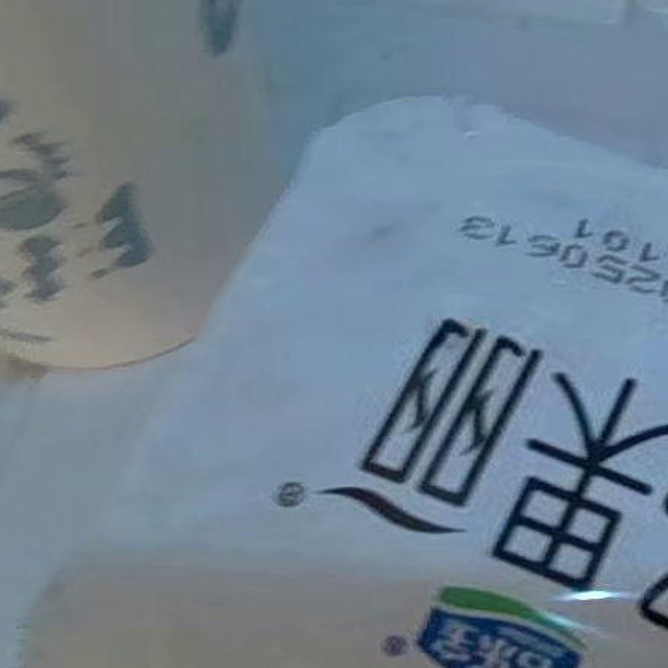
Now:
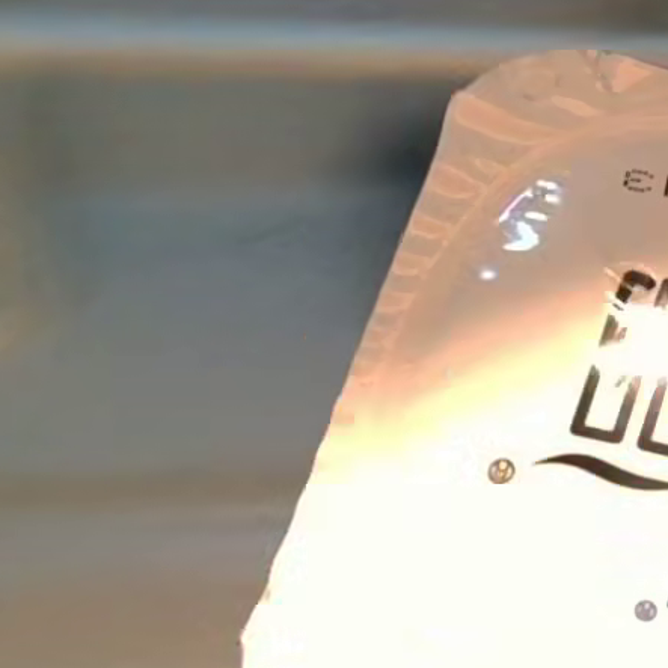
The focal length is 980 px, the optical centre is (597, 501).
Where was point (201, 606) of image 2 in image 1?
out of view
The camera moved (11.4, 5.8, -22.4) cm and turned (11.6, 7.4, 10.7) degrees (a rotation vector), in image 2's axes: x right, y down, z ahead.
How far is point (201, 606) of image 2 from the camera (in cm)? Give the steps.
Match in image 1: out of view, so can't triangulate
Depth by eye ≈ 31.5 cm
